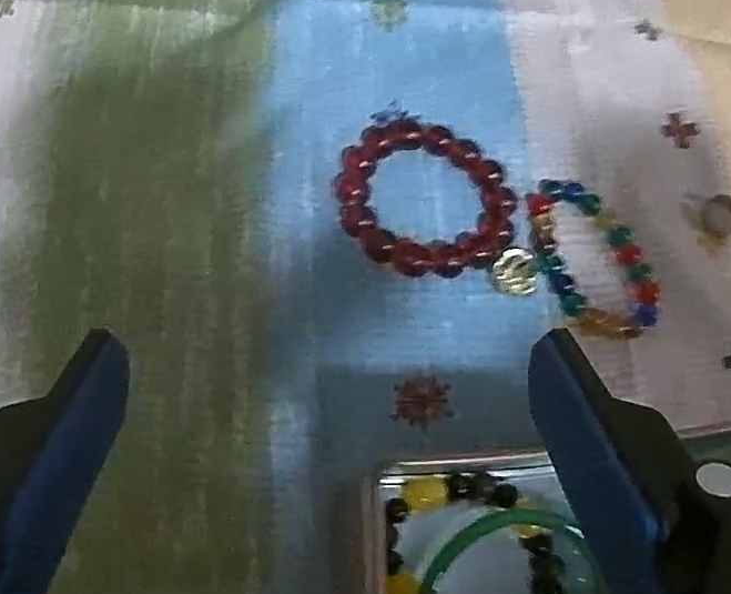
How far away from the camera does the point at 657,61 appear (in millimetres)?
315

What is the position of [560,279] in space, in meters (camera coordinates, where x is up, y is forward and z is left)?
(0.006, 0.271, -0.079)

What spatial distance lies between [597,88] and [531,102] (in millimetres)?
38

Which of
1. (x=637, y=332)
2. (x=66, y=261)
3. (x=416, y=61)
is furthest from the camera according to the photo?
(x=416, y=61)

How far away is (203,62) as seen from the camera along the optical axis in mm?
278

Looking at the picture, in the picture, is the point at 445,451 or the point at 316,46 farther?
the point at 316,46

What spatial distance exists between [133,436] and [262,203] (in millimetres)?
103

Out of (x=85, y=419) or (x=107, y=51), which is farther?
(x=107, y=51)

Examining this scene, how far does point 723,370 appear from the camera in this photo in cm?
26.8

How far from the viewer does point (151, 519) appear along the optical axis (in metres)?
0.215

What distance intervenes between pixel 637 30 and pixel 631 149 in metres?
0.076

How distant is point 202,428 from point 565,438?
0.155 meters

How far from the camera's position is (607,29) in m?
0.317

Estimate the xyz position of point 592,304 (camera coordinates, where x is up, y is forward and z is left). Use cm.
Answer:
(-0.5, 27.1, -9.3)

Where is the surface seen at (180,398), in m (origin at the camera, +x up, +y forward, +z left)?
(-0.037, 0.232, 0.064)

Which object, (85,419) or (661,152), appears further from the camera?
(661,152)

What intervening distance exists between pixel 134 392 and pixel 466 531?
0.405ft

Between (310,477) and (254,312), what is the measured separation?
6.4 centimetres

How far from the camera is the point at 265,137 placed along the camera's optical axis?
0.273 meters

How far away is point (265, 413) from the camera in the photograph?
237 millimetres

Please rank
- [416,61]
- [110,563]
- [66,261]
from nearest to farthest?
[110,563], [66,261], [416,61]

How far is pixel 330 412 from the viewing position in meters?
0.243

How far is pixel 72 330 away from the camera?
0.233 m
